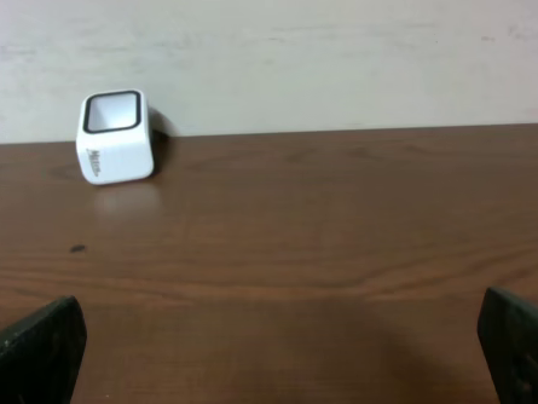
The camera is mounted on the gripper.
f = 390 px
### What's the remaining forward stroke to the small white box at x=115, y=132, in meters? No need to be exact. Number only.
0.38

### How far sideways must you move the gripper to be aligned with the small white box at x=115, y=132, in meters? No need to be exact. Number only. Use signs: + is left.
0.20

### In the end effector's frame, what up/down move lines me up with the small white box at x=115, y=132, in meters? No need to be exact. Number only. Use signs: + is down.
0.07

